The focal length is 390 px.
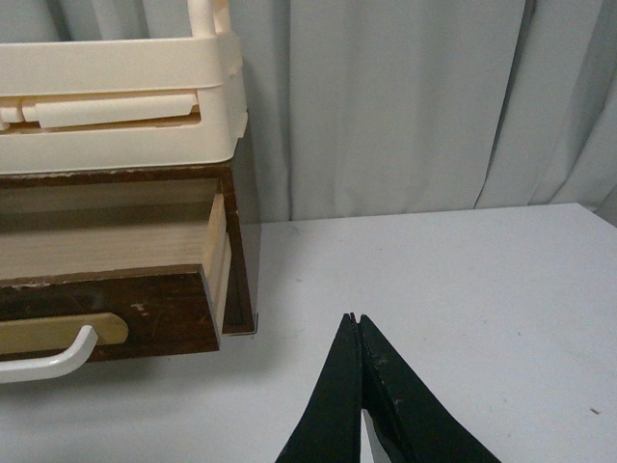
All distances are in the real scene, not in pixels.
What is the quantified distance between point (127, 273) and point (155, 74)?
17.0cm

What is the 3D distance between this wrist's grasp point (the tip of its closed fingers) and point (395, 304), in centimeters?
43.3

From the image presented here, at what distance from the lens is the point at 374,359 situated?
8.0 cm

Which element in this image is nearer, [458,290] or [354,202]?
[458,290]

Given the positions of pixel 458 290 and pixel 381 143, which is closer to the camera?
pixel 458 290

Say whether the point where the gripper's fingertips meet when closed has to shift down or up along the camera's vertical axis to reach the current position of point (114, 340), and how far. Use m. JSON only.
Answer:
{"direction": "down", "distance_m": 0.050}

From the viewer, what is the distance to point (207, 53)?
12.28 inches

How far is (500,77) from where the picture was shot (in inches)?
22.28

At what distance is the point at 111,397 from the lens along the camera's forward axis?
39.6 centimetres

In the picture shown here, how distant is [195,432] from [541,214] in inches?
26.83

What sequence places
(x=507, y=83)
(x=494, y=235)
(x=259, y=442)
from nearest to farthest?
(x=259, y=442), (x=507, y=83), (x=494, y=235)

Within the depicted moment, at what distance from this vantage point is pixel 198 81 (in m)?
0.32

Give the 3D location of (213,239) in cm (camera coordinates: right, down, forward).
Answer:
(-7.6, 0.3, 30.6)

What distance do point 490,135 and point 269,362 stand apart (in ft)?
1.62

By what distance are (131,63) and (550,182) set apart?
70.5 centimetres

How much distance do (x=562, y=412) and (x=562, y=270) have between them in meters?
0.26

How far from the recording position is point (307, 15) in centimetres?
49.8

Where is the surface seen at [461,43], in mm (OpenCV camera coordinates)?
(215, -271, 536)

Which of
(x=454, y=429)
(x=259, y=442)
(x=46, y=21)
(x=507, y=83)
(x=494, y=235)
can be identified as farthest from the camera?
(x=494, y=235)

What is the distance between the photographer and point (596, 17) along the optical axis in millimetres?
529

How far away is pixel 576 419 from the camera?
0.37m

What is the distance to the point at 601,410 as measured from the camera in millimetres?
378

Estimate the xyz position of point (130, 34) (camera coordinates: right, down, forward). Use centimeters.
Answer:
(-24.3, -27.5, 51.8)

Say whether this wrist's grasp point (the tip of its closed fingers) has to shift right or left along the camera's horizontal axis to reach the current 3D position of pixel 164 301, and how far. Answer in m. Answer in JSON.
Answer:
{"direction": "left", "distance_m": 0.103}

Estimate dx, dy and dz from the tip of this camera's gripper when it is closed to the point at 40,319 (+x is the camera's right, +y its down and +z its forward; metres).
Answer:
(-0.184, 0.032, 0.149)

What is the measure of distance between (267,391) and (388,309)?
19.4 cm

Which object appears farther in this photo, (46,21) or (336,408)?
(46,21)
